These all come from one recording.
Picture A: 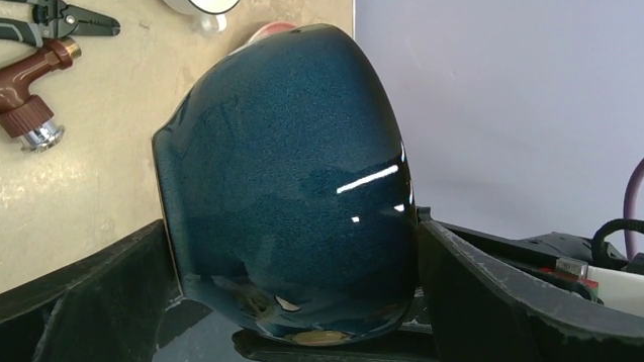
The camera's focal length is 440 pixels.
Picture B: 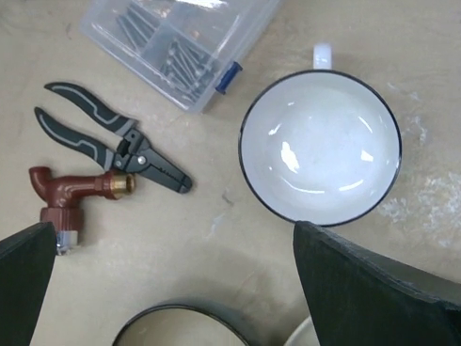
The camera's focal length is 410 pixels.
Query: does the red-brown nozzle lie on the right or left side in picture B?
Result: left
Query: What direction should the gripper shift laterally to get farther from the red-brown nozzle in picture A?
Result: right
